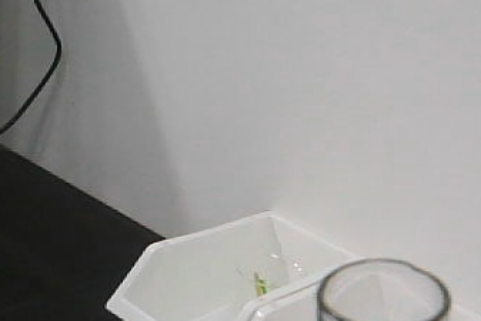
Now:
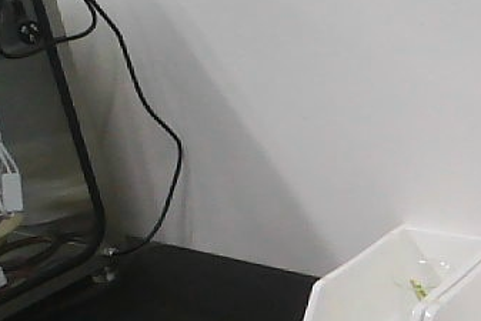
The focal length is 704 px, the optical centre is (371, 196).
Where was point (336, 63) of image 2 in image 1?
[254, 20]
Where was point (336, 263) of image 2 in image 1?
[187, 229]
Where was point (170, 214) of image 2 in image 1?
[25, 119]
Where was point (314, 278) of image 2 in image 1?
[156, 238]
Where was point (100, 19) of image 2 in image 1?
out of view
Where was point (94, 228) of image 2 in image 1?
out of view
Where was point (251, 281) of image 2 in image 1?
[90, 220]
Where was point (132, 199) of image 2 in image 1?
out of view
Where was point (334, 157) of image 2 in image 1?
[221, 118]
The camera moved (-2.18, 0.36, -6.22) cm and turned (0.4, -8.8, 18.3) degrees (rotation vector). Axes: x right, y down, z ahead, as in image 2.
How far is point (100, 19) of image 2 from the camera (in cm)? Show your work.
Same point in image 1: out of view, so can't triangulate
Depth by eye ≈ 116.3 cm
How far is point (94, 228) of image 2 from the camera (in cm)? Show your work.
Same point in image 1: out of view, so can't triangulate
Depth by eye ≈ 114.9 cm
